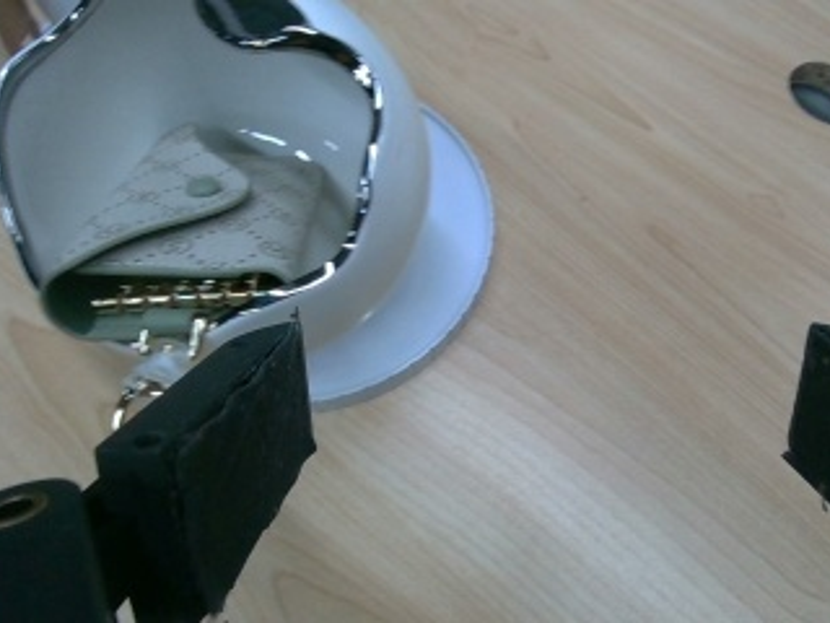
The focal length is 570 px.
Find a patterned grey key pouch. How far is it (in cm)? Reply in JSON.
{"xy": [193, 240], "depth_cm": 16.5}
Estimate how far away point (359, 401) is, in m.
0.23
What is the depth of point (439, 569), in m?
0.21
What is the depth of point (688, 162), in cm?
30.2
